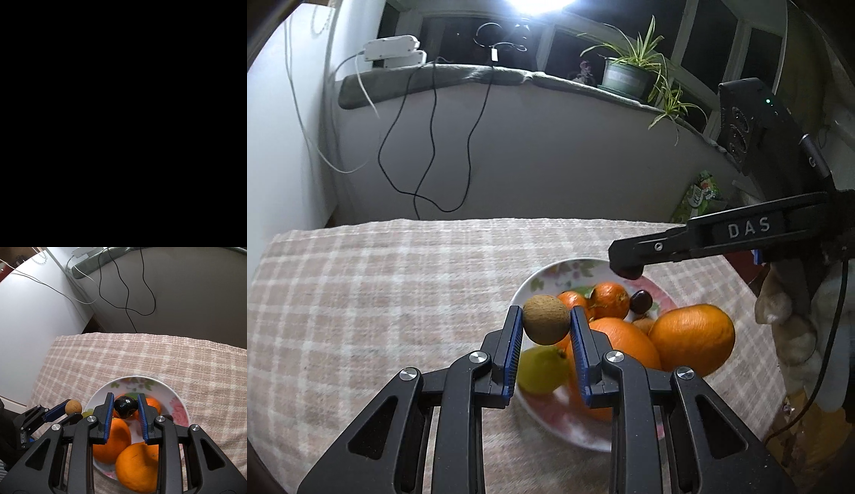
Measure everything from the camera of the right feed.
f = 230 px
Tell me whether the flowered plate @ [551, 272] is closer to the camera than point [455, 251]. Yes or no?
yes
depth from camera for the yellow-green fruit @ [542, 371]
about 12.4 cm
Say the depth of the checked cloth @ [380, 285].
about 18.5 cm
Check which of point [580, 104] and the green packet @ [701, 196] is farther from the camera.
the green packet @ [701, 196]
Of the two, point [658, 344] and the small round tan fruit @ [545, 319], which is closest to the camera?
the small round tan fruit @ [545, 319]
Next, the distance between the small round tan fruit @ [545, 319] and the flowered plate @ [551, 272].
about 10.2 cm
